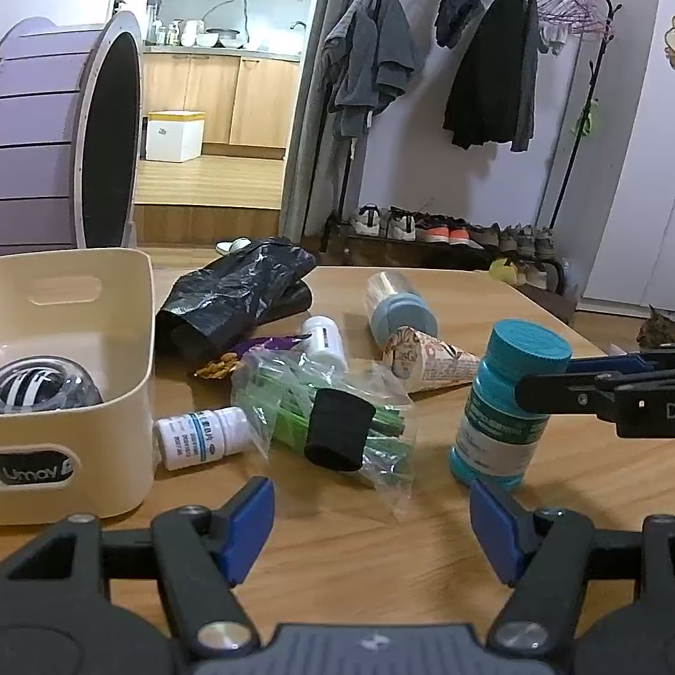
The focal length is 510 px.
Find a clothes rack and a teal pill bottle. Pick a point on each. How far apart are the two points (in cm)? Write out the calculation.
Clothes rack: pixel (601, 56), depth ≈ 173.0 cm
Teal pill bottle: pixel (498, 438), depth ≈ 25.0 cm
Gap in the image plane ≈ 166.6 cm
Depth gap = 173.0 - 25.0 = 148.0 cm
Distance = √(gap in the image plane² + depth gap²) = √(166.6² + 148.0²) = 222.8 cm
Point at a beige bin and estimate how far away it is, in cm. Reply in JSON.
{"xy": [82, 306], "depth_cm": 31.9}
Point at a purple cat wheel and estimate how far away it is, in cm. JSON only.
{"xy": [56, 121], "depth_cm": 77.6}
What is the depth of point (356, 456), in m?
0.236
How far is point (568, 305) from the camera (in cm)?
203.3
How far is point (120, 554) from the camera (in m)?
0.087
